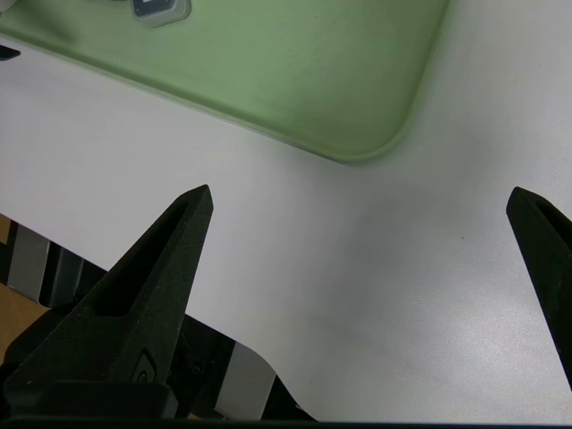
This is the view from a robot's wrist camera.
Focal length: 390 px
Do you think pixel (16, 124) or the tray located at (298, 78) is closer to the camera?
The tray located at (298, 78)
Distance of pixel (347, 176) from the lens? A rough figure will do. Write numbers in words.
Twenty-three centimetres
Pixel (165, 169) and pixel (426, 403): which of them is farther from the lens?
Pixel (165, 169)
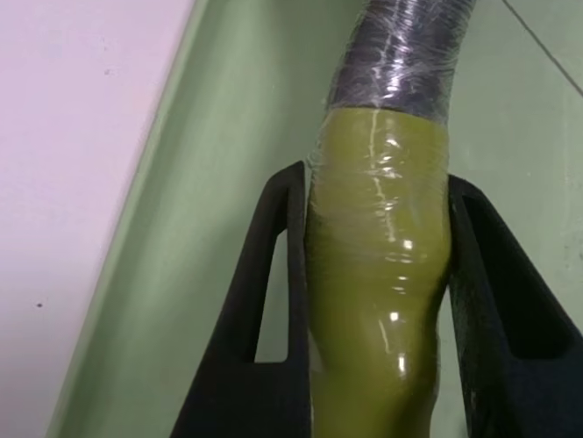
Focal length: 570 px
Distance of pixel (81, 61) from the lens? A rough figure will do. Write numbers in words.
Sixteen centimetres
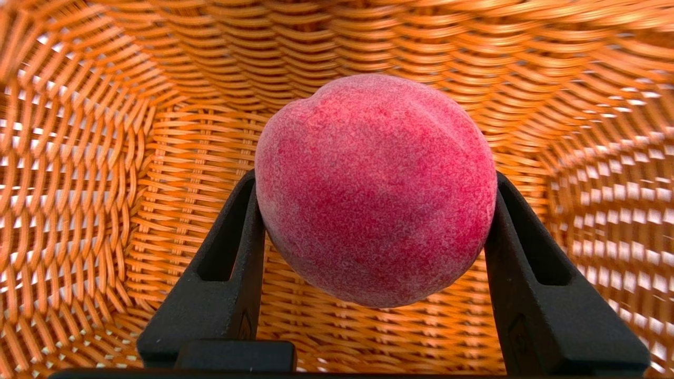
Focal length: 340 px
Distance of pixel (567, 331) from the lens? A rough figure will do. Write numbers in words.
Seven centimetres
